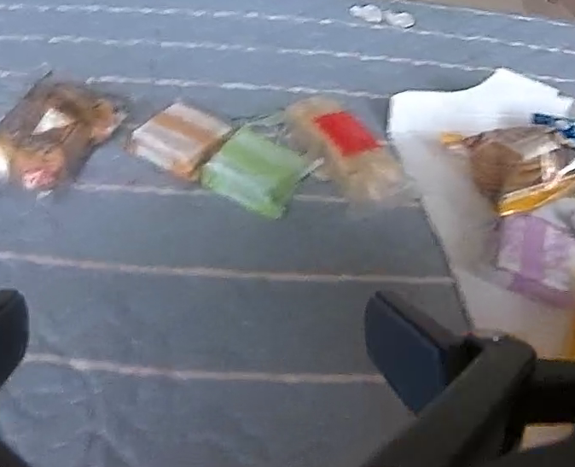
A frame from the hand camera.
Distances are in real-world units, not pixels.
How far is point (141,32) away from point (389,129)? ~23.0 cm
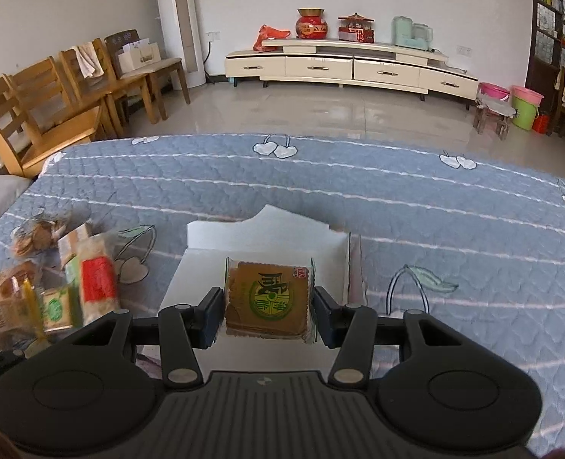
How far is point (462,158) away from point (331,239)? ~26.0 cm
